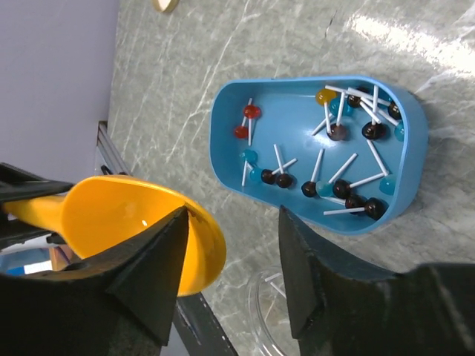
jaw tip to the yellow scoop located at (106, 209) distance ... 8.7 cm.
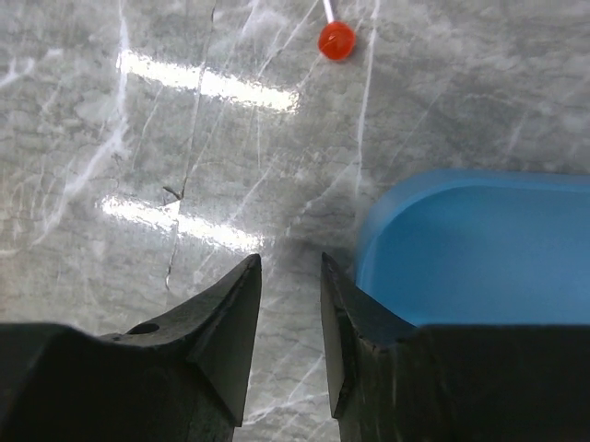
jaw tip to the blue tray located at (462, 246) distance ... 7.8 cm.
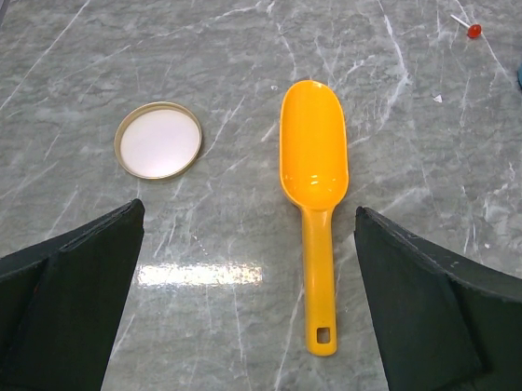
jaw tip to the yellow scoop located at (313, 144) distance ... 19.1 cm.
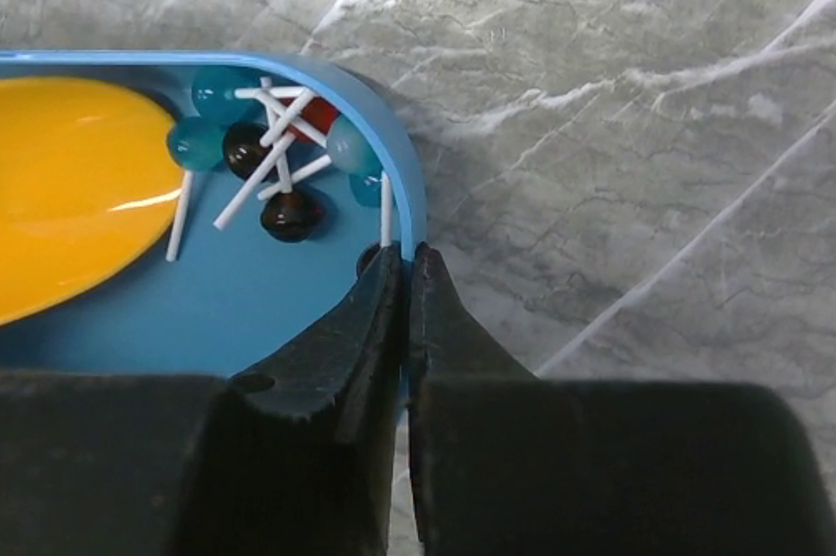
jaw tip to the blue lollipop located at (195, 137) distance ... 6.4 cm.
